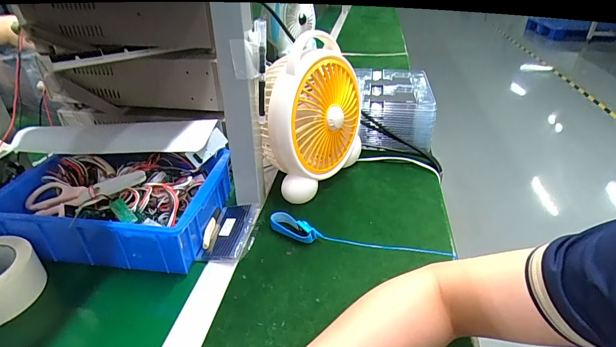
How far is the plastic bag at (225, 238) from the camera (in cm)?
53.9
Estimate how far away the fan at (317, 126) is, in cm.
61.8
